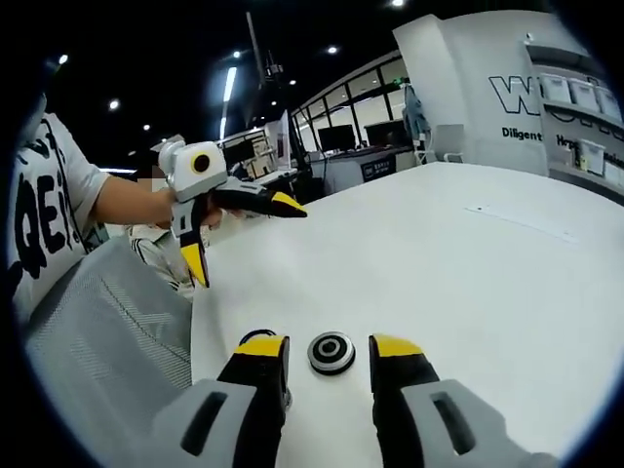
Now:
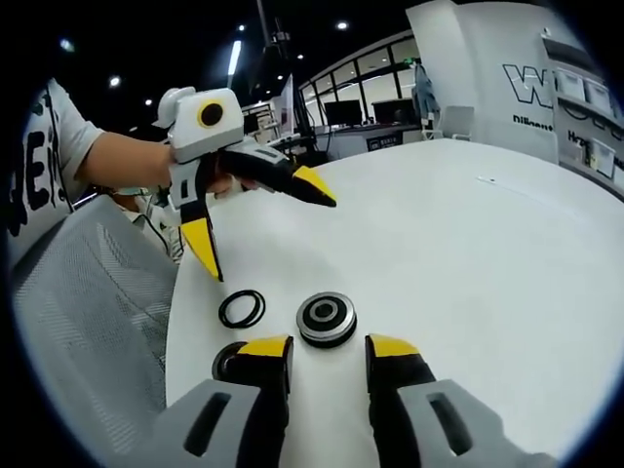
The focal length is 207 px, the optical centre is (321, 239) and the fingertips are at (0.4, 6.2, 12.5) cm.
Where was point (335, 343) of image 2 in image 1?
[339, 371]
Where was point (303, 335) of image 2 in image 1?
[312, 365]
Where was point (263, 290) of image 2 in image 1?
[273, 326]
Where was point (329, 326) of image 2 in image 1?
[333, 359]
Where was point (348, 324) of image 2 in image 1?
[349, 356]
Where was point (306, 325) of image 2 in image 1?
[315, 357]
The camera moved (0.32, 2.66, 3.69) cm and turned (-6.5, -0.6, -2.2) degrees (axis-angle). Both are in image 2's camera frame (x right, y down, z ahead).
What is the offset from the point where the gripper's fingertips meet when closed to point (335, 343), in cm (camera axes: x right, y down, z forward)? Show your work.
In image 1: (339, 371)
Lens distortion: too large to triangulate
Estimated depth ≈ 13.1 cm
Right of the camera ≈ 1.0 cm
Down from the camera ≈ 7.3 cm
Offset = (right, down, depth) - fingertips = (1.0, 7.3, 13.1) - (0.4, 6.2, 12.5) = (0.6, 1.1, 0.6) cm
Would the fingertips close on that exact spot? maybe
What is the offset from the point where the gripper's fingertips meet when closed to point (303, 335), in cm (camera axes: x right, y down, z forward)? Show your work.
In image 1: (312, 365)
Lens distortion: too large to triangulate
Estimated depth ≈ 14.0 cm
Right of the camera ≈ -1.3 cm
Down from the camera ≈ 7.1 cm
Offset = (right, down, depth) - fingertips = (-1.3, 7.1, 14.0) - (0.4, 6.2, 12.5) = (-1.7, 0.9, 1.5) cm
Would the fingertips close on that exact spot? maybe
